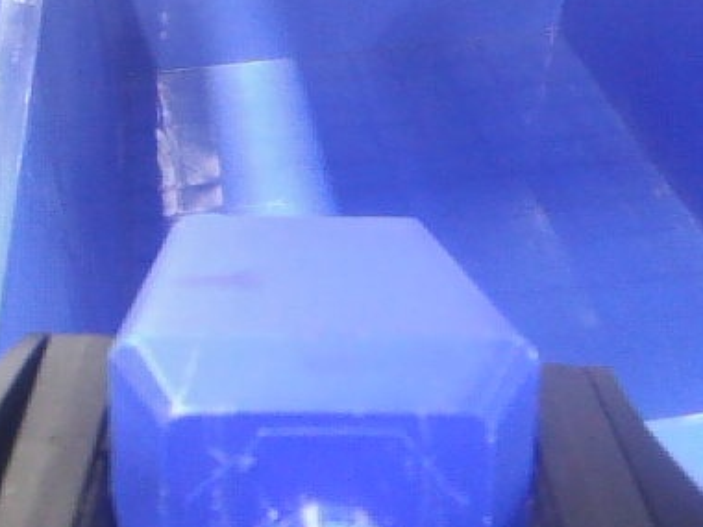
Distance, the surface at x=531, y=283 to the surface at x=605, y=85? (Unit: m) 0.178 m
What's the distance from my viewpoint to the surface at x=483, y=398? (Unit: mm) 82 mm
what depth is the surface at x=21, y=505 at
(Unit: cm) 8.5 cm
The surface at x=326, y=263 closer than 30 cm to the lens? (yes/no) Yes
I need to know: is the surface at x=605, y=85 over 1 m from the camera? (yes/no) No
